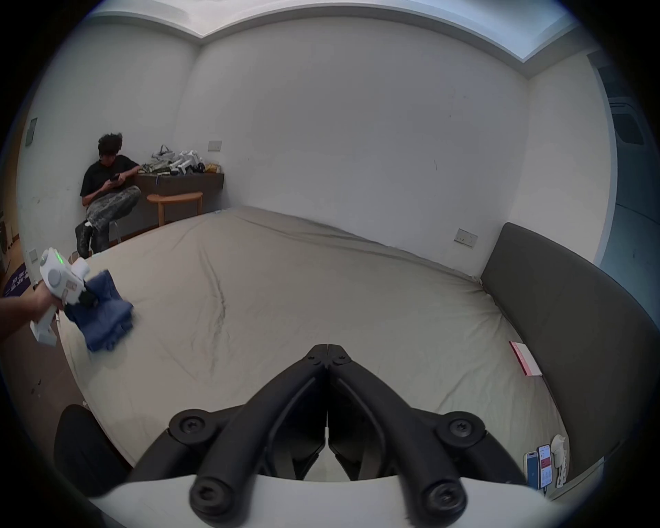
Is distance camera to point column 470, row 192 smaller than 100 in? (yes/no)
Yes.
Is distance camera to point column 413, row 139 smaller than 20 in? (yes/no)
No.
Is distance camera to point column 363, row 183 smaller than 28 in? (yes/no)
No.
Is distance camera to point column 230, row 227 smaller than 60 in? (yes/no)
Yes.
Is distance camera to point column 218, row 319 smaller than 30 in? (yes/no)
Yes.
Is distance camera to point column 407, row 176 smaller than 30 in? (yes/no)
No.
